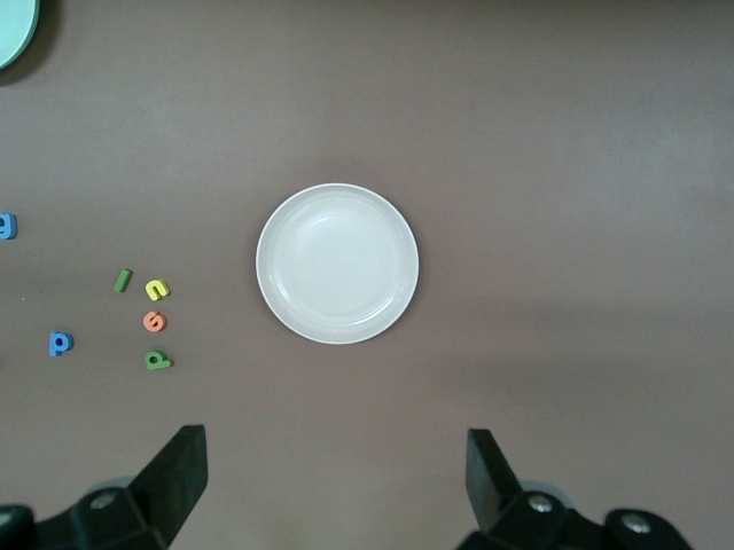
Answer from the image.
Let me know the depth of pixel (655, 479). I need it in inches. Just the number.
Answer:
23.6
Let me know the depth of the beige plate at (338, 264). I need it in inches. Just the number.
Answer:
22.0
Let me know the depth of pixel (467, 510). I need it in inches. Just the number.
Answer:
24.1
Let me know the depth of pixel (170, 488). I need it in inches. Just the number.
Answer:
4.8
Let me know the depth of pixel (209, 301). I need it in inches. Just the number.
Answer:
22.8
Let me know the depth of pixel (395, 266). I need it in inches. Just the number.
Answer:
21.8
